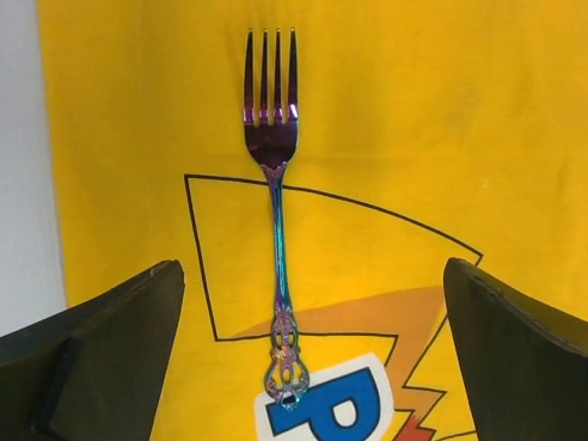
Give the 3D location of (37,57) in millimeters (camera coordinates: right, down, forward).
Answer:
(-114, -72, 208)

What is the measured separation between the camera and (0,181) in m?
0.218

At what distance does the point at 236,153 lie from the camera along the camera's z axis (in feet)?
0.754

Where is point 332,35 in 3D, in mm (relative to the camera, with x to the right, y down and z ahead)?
(19, -90, 223)

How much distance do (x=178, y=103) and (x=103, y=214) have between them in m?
0.065

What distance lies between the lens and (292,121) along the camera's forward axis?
229mm

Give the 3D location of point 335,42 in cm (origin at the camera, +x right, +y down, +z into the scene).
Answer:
(2.0, -8.7, 22.4)

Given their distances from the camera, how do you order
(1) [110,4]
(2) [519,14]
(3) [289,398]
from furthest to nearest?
(3) [289,398], (2) [519,14], (1) [110,4]

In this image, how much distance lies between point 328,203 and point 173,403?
0.138 m

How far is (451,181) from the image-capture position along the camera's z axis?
0.823 feet

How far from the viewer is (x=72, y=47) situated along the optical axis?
208 mm

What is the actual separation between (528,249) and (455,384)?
9.4 cm

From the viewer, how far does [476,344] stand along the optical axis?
0.387 feet

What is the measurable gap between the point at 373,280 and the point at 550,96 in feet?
0.458

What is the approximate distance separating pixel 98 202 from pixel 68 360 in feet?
0.512

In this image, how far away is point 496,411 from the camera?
0.346ft

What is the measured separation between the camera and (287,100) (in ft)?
0.744

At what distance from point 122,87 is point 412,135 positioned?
144 mm

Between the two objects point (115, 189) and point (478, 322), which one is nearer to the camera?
point (478, 322)

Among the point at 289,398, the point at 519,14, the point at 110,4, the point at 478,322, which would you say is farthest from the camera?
the point at 289,398

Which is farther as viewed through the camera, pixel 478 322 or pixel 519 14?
pixel 519 14

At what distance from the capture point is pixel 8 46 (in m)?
0.205

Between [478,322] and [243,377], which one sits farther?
[243,377]
